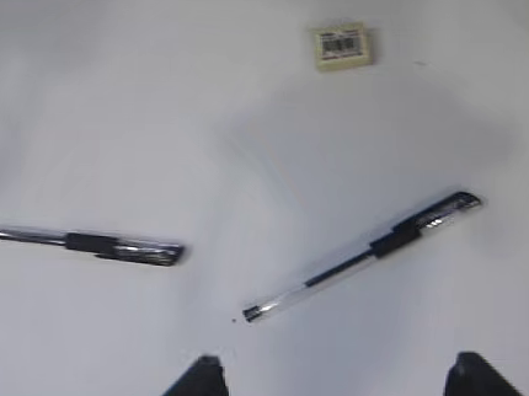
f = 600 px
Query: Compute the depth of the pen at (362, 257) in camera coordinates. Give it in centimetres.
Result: 35 cm.
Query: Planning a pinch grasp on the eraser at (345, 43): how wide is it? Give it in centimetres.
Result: 3 cm.
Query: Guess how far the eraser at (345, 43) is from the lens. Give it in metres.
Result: 0.36 m.
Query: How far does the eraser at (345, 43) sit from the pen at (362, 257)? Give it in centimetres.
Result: 13 cm.
